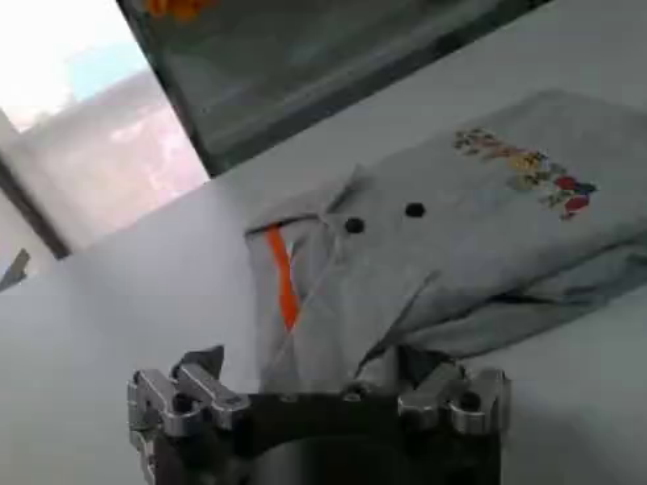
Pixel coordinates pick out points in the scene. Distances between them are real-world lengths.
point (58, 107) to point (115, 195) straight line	36.8cm
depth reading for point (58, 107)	147.3cm
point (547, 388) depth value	19.2cm
